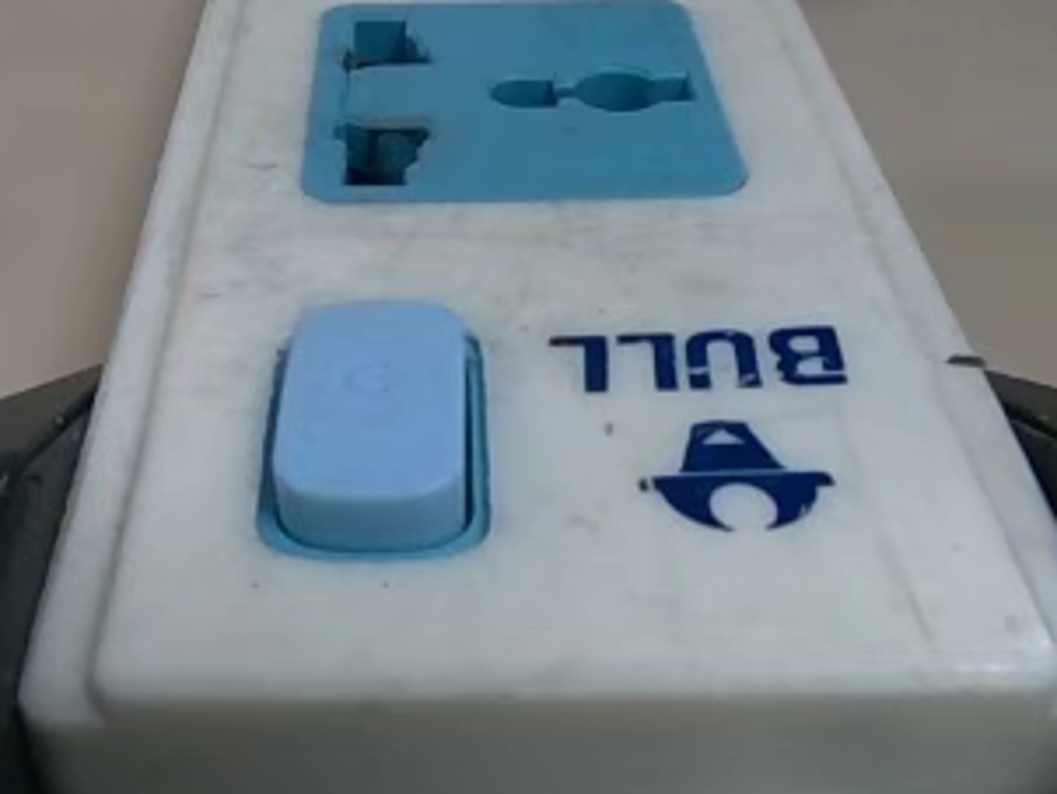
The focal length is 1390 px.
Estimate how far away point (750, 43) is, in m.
0.119
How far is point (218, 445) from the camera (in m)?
0.079
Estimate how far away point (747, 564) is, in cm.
7.2
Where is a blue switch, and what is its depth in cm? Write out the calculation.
Position in the image: (372, 438)
Edge pixels: (267, 428), (477, 428)
Span in pixels = 477 - 267 = 210 px
True span: about 1.2 cm
Distance = focal length * true span / span in pixels = 1390 * 1.2 / 210 = 7.9 cm
